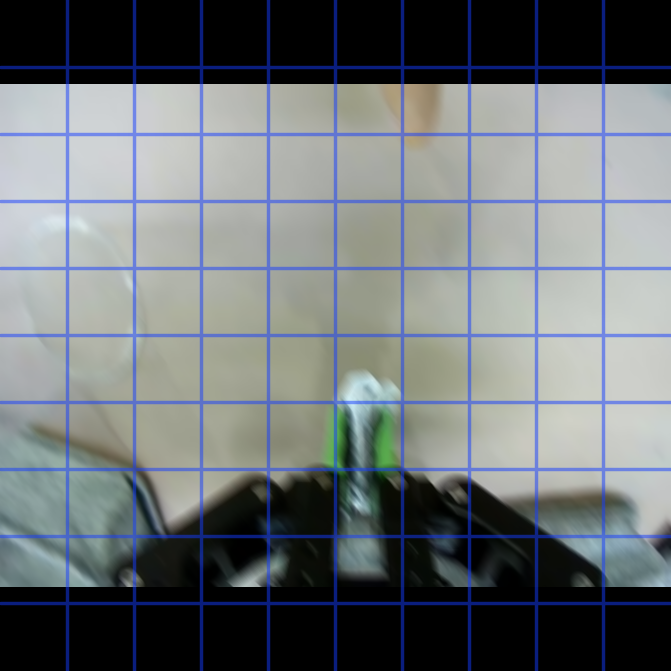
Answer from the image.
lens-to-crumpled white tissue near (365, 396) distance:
147 mm
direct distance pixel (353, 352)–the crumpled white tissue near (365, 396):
28 mm
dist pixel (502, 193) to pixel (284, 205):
96 mm
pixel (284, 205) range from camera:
145 mm
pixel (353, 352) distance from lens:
169 mm
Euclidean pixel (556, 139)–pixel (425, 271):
95 mm
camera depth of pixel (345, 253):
154 mm
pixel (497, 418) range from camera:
189 mm
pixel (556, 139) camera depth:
139 mm
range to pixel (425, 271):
159 mm
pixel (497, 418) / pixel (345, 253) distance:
119 mm
